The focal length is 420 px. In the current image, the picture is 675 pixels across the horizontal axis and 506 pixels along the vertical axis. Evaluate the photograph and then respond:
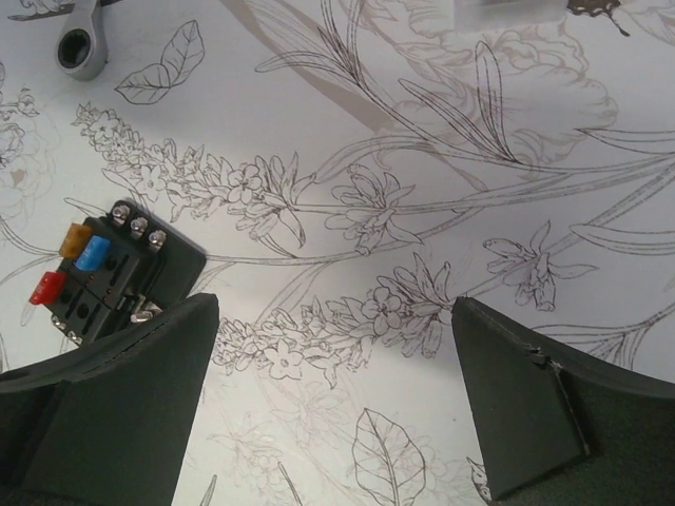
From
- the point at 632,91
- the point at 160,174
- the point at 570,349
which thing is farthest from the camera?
the point at 160,174

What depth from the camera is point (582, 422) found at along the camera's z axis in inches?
2.92

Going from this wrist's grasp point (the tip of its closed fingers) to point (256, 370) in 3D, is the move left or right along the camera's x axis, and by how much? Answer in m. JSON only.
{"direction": "left", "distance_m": 0.038}

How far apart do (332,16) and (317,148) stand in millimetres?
74

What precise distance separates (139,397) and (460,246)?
148mm

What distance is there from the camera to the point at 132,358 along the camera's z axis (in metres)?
0.085

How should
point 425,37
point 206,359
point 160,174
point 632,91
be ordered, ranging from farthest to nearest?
point 160,174 → point 425,37 → point 632,91 → point 206,359

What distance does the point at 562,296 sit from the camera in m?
0.179

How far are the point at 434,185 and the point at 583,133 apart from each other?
0.069m

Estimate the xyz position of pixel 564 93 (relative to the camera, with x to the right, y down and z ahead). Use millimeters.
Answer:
(103, -74, 188)

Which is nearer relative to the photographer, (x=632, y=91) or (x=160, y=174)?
(x=632, y=91)

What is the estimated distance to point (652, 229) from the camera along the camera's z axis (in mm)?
173

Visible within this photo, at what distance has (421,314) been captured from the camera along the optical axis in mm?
194

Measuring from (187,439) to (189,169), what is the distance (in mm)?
162

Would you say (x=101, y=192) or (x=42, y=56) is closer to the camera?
(x=101, y=192)

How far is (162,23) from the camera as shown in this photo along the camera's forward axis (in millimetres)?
254

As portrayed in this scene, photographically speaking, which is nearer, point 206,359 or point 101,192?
point 206,359

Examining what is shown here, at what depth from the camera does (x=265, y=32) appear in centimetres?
23.4

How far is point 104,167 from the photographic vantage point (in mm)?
254

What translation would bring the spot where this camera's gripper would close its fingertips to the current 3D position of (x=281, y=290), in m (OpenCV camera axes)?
(-0.025, 0.000, 0.065)

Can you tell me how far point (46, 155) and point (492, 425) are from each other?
302 mm

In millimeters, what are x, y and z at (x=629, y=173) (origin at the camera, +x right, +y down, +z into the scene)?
(125, -36, 177)

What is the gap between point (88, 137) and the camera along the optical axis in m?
0.260

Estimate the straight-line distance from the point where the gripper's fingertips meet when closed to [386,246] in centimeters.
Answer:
6.4

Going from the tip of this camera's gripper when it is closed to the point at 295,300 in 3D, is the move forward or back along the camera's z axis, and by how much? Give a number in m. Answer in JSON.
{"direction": "forward", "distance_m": 0.062}

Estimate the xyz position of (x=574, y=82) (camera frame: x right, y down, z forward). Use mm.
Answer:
(107, -79, 187)

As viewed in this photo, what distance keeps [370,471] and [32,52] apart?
34.2 cm
